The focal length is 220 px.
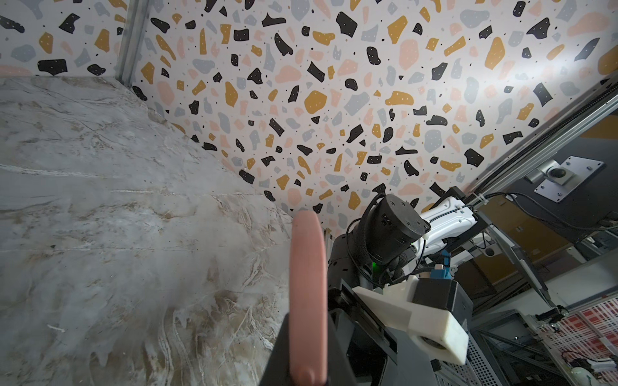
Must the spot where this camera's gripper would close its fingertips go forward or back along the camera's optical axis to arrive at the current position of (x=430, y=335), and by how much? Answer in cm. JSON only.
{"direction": "forward", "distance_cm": 5.4}

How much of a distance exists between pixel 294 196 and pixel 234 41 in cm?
45.3

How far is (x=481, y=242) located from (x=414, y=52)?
610 mm

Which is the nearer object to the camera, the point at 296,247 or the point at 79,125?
the point at 296,247

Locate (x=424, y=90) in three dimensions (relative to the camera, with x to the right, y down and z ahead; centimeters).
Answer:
(32.7, -29.0, 59.4)

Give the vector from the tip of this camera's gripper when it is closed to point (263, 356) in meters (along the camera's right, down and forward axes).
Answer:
(-0.071, 0.200, 0.286)

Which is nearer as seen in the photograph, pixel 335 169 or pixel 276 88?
pixel 276 88

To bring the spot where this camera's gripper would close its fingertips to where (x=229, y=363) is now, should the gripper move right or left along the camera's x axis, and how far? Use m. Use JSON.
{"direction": "left", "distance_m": 0.117}

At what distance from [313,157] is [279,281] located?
37.4cm

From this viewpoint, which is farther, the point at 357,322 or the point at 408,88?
the point at 408,88

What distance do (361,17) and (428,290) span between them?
0.629 m

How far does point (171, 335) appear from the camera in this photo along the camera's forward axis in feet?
1.040

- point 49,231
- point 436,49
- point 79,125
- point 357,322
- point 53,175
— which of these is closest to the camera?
point 357,322

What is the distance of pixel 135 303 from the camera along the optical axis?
0.315 m

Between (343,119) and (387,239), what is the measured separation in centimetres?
48.8

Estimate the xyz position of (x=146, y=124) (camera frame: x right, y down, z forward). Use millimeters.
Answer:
(-412, -194, 566)

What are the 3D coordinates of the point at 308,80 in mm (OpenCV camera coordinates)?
(10, -325, 615)

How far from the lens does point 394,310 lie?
180mm

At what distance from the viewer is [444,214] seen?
400 millimetres

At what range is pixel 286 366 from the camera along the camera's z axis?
0.211ft

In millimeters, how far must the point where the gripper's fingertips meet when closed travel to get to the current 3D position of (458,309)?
125

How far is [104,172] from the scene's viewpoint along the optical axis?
0.411m

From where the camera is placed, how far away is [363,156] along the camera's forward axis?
68.4cm

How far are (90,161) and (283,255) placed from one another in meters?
0.435

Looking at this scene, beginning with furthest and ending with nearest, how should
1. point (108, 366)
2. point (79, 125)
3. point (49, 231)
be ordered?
point (79, 125), point (49, 231), point (108, 366)

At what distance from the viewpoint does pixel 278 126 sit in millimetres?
675

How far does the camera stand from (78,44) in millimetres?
508
